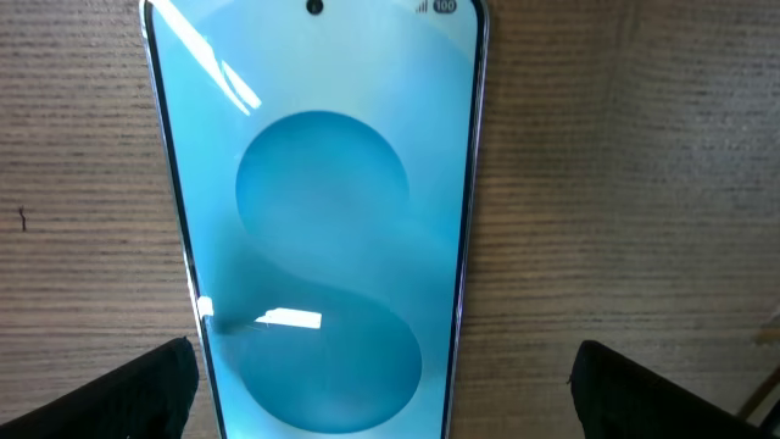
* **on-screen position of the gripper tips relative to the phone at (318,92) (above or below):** below
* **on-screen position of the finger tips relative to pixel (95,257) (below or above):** below
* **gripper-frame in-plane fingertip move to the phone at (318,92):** 1.5 cm left; 5.9 cm up
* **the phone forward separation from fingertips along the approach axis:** 2.0 cm
